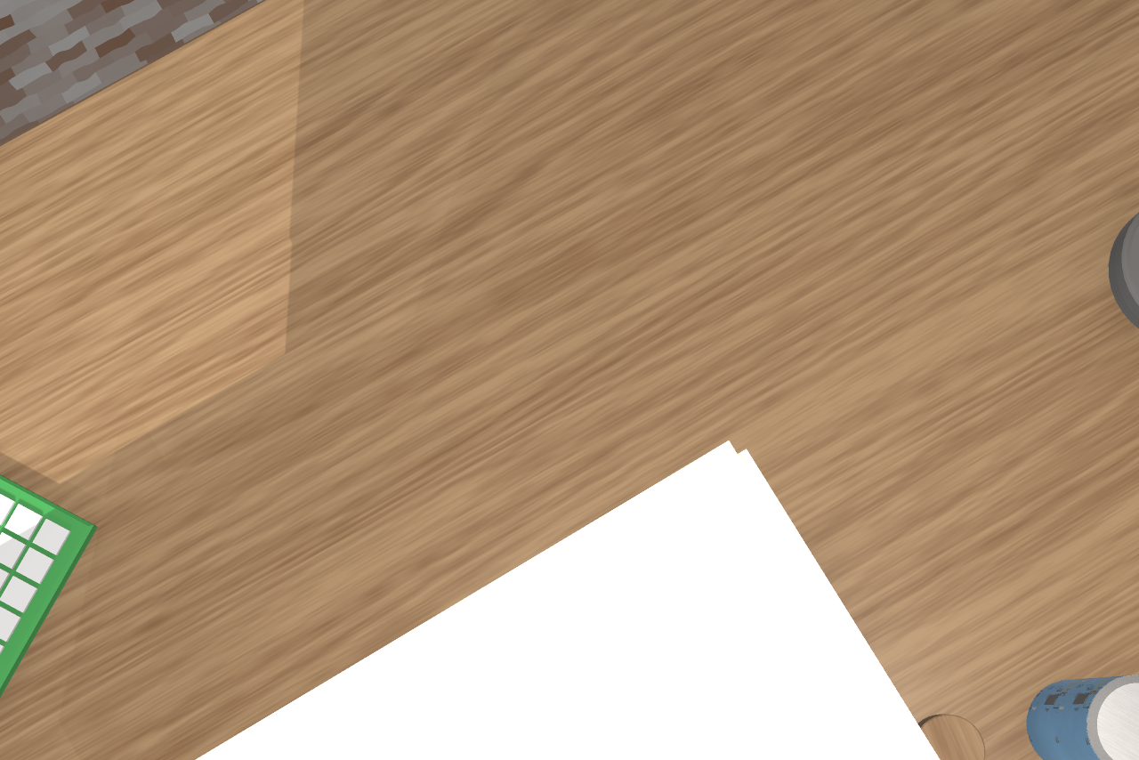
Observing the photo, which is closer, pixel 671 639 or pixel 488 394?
pixel 671 639

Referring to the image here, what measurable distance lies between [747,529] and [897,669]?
1.728 ft

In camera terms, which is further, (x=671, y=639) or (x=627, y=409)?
(x=627, y=409)

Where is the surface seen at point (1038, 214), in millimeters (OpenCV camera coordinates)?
(291, -102, 1132)

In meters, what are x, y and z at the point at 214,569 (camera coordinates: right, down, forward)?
(-0.212, 0.113, 1.091)

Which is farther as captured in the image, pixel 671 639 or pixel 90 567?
pixel 90 567

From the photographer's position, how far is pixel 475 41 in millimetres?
1151

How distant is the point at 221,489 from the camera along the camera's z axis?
1.10 m

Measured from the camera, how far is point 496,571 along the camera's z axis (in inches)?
42.95

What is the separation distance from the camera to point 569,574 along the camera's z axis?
585 mm

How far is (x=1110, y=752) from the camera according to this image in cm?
94.2

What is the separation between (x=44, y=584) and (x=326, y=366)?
20.9 cm

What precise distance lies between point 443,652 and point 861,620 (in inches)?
21.74

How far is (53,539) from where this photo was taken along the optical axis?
3.531ft

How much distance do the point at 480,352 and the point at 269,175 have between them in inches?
6.82

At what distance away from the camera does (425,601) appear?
1.09 m

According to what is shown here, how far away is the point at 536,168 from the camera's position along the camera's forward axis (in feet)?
3.73

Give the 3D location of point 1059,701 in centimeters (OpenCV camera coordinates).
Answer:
(27.2, 17.9, 101.4)

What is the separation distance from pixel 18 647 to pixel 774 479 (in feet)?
1.50

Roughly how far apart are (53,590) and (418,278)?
28.5 centimetres

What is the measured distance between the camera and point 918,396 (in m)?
1.11
